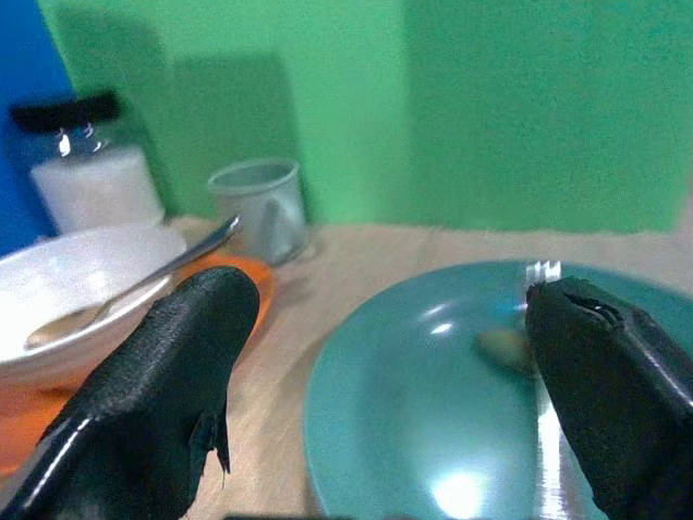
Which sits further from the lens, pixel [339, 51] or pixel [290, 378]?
pixel [339, 51]

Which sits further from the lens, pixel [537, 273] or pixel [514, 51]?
pixel [514, 51]

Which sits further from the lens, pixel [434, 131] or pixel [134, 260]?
pixel [434, 131]

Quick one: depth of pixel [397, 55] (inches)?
14.9

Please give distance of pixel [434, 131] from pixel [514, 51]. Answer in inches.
3.5

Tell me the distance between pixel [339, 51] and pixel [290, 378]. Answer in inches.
11.1

